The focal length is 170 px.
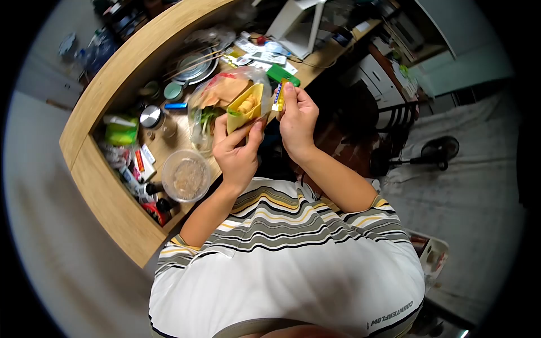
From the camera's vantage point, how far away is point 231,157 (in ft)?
0.871

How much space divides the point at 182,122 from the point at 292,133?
486 millimetres

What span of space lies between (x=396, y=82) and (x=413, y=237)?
1.311 m

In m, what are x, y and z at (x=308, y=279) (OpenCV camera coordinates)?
(0.050, 0.136, 0.169)

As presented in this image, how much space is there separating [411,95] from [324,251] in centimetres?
175.0

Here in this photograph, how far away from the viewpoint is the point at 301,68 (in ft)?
2.155

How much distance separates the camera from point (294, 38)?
0.588 metres

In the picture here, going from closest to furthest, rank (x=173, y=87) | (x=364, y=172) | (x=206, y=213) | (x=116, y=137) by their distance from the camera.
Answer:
(x=206, y=213), (x=116, y=137), (x=173, y=87), (x=364, y=172)

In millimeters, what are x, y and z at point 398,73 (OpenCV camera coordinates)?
(1207, -837, 1073)

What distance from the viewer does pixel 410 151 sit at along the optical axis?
1585 millimetres

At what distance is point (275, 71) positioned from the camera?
62.2cm

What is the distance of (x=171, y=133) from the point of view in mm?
558

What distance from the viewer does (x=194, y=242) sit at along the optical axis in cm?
32.8

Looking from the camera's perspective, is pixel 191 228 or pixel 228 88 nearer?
pixel 191 228

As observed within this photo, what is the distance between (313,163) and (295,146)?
5.0cm

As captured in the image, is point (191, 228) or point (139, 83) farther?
point (139, 83)

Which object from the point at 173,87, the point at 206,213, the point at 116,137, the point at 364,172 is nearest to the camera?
the point at 206,213

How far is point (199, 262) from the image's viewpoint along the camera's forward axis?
0.237 metres

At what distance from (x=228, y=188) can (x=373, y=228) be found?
27.0 cm

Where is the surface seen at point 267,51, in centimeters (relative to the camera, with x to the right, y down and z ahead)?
(0.2, -47.8, 61.7)

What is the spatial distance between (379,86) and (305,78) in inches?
45.21

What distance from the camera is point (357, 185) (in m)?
0.325

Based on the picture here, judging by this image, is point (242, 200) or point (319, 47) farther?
point (319, 47)
